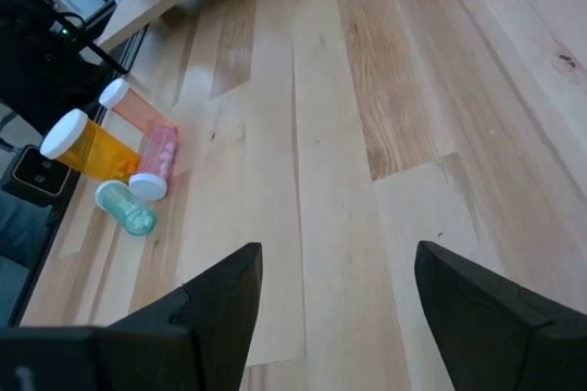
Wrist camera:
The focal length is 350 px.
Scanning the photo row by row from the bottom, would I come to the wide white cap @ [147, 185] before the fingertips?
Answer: No.
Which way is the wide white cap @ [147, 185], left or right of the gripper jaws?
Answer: Left.
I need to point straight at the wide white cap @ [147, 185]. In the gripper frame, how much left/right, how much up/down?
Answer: Left: 131 millimeters and down: 28 millimeters.
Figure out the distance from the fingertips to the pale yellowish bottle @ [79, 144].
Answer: 256 millimeters.
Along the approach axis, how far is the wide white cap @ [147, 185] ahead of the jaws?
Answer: 154 millimeters.
